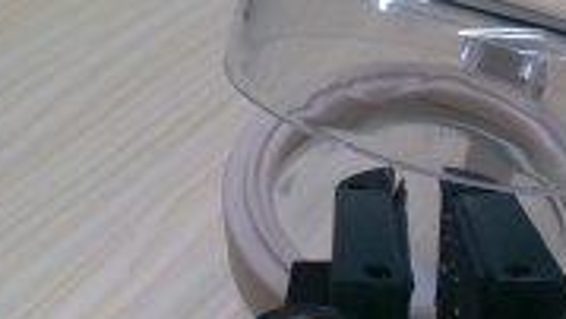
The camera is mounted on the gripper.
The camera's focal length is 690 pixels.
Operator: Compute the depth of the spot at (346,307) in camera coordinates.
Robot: 8.0cm
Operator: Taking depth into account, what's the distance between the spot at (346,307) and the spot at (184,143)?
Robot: 21.2cm
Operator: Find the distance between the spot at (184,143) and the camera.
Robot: 28.6cm
